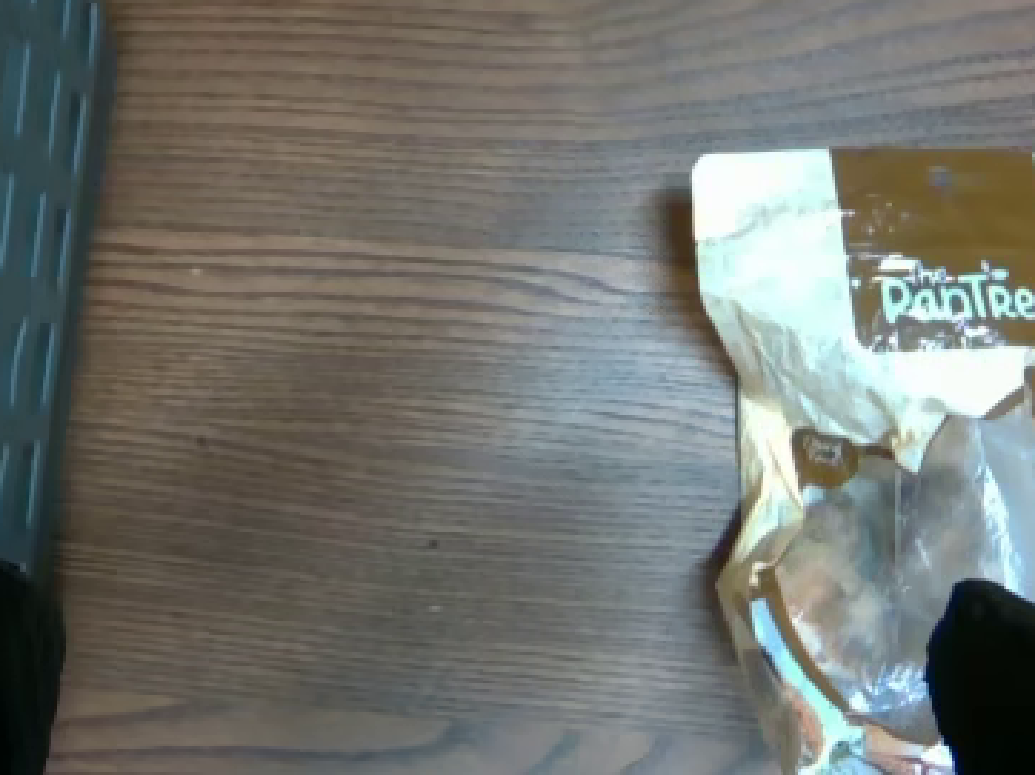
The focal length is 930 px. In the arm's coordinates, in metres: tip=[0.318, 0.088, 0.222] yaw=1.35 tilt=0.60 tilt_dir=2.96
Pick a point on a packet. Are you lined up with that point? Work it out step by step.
Packet: at (919, 273)
Spot straight below the gripper: (503, 484)
Error right in the picture ≈ 0.123 m
Error up in the picture ≈ 0.065 m
Picture right, in the arm's axes = (cos(yaw), sin(yaw)) = (cos(1.35), sin(1.35)) = (0.219, 0.976)
Picture up, in the arm's axes = (-sin(yaw), cos(yaw)) = (-0.976, 0.219)
Move = error right · picture right + error up · picture up = 0.123 · (0.219, 0.976) + 0.065 · (-0.976, 0.219) = (-0.037, 0.134) m
Target = tip + move = (0.318, 0.088) + (-0.037, 0.134) = (0.281, 0.222) m
Length of the move = √((-0.037)² + 0.134²) = 0.139 m
Lined up (within 0.02 m)? 0.139 ≥ 0.02, so no
